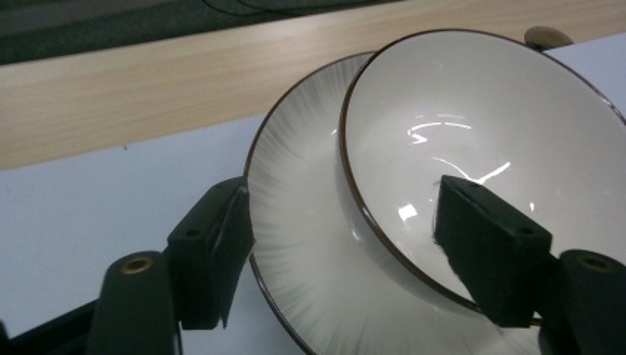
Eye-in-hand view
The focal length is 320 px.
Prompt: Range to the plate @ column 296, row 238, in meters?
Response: 0.154 meters.

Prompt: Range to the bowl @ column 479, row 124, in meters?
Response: 0.151 meters.

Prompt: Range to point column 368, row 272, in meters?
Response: 0.154 meters.

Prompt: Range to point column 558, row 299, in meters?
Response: 0.057 meters.

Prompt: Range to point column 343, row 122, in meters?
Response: 0.110 meters.

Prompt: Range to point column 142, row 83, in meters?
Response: 0.227 meters.

